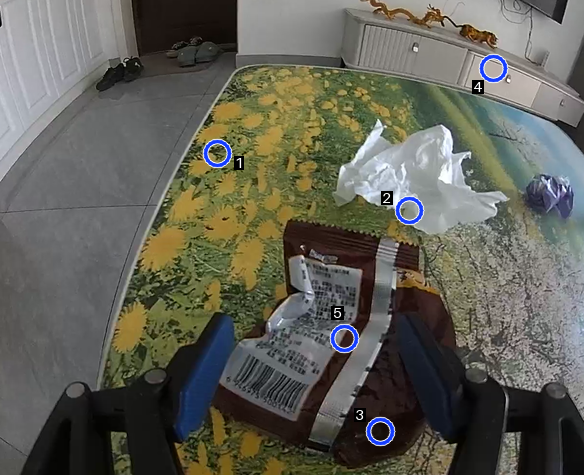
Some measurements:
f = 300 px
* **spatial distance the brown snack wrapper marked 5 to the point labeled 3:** 4 cm.
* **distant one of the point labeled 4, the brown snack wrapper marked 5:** The point labeled 4.
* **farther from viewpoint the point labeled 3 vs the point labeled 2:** The point labeled 2.
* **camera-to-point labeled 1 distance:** 24 cm.
